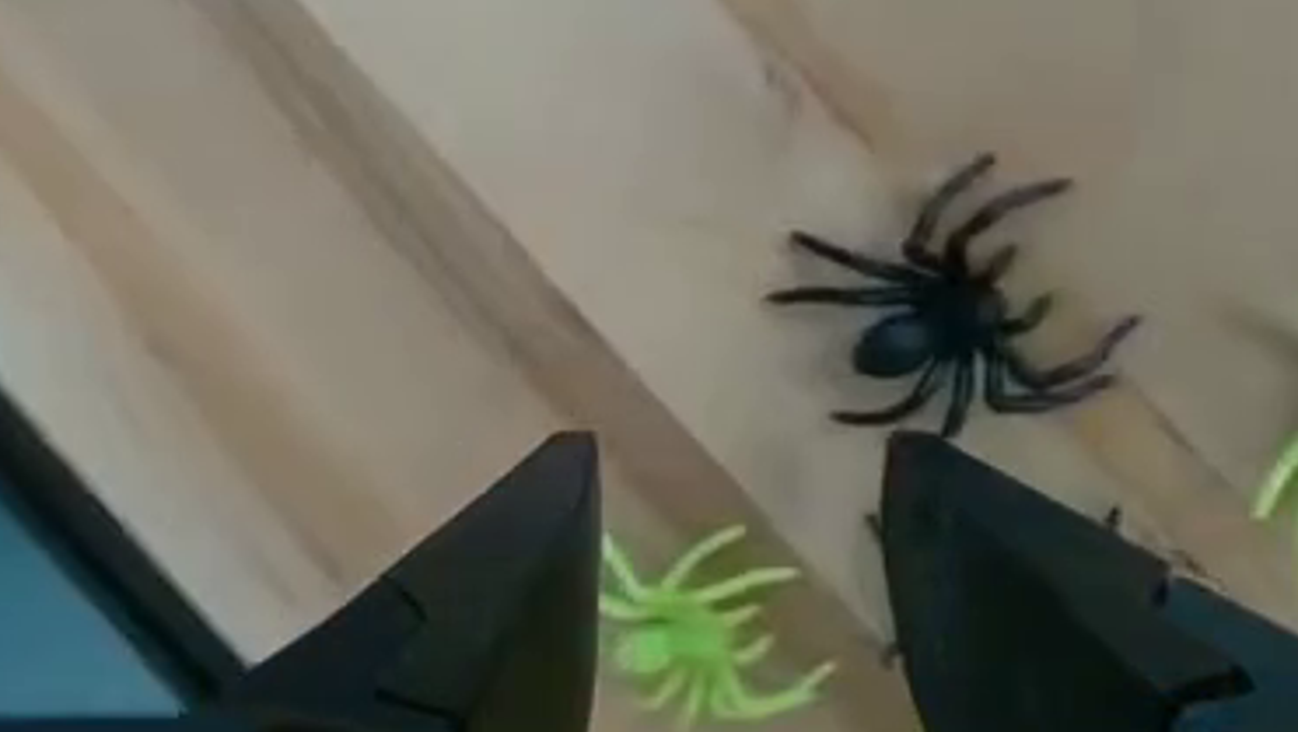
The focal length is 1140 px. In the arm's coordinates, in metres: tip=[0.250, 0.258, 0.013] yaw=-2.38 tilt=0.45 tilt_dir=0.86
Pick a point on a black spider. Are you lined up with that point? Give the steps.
Black spider: at (949, 320)
Spot straight below the gripper: (821, 387)
Error right in the picture ≈ 0.013 m
Error up in the picture ≈ 0.011 m
Picture right, in the arm's axes = (cos(yaw), sin(yaw)) = (cos(-2.38), sin(-2.38)) = (-0.724, -0.690)
Picture up, in the arm's axes = (-sin(yaw), cos(yaw)) = (0.690, -0.724)
Move = error right × picture right + error up × picture up = 0.013 × (-0.724, -0.690) + 0.011 × (0.690, -0.724) = (-0.002, -0.017) m
New position = tip + move = (0.250, 0.258) + (-0.002, -0.017) = (0.248, 0.241) m
Length of the move = √((-0.002)² + (-0.017)²) = 0.017 m
Lined up (within 0.02 m)? 0.017 < 0.02, so yes
